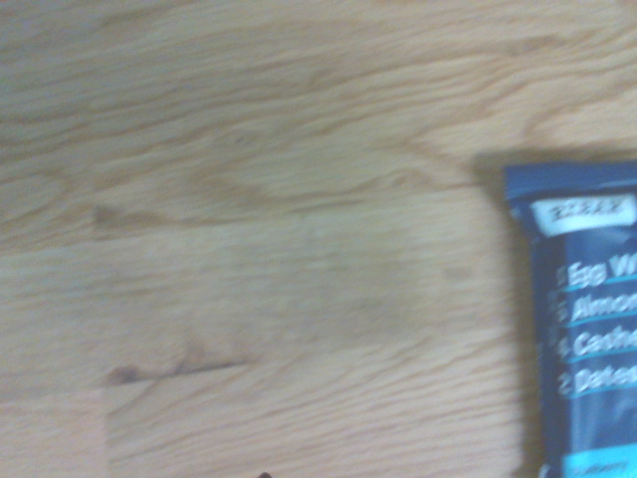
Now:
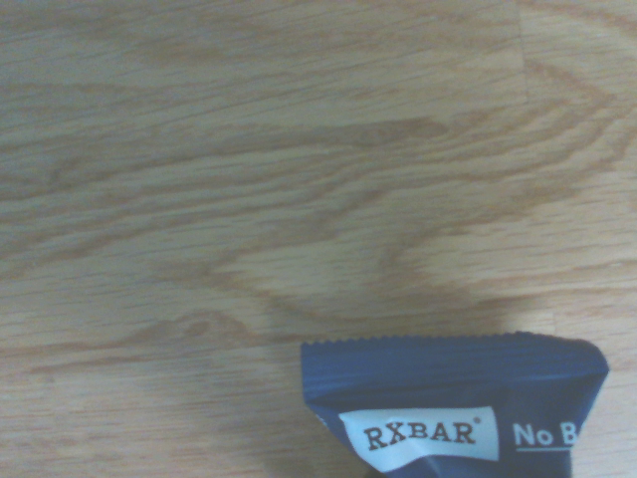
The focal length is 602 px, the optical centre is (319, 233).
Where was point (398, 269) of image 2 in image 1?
[536, 137]
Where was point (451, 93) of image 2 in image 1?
[568, 18]
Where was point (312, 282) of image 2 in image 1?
[477, 147]
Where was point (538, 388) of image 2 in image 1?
out of view
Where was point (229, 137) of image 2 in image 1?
[420, 52]
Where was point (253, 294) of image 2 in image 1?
[438, 156]
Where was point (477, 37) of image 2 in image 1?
out of view
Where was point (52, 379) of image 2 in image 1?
[308, 215]
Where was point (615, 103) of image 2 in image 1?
out of view
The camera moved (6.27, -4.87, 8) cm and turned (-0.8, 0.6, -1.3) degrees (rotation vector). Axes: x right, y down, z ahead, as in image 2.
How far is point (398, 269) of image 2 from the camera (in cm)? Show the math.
Same point in image 1: (536, 137)
Lens distortion: small
Without the rotation = (536, 137) rotated by (0.8, -0.6, 1.3) degrees = (532, 134)
Disparity in y = 134 - 269 = -135 px
Pixels from centre = 134 - 233 = -99 px
Depth = (focal length * move down - pixels from centre * move ahead) / disparity = (602 * (-4.87) - (-99) * 8) / (-135) = (-2931.74 - (-792)) / (-135) = -2139.74 / (-135) = 15.8 cm
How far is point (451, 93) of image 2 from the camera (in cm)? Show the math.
Same point in image 1: (568, 18)
Lens distortion: small
Without the rotation = (568, 18) rotated by (0.8, -0.6, 1.3) degrees = (567, 15)
Disparity in x = 567 - 451 = 116 px
Pixels from centre = 567 - 319 = 248 px
Depth = (focal length * move right - pixels from centre * move ahead) / disparity = (602 * 6.27 - 248 * 8) / 116 = (3774.54 - 1984) / 116 = 1790.54 / 116 = 15.4 cm
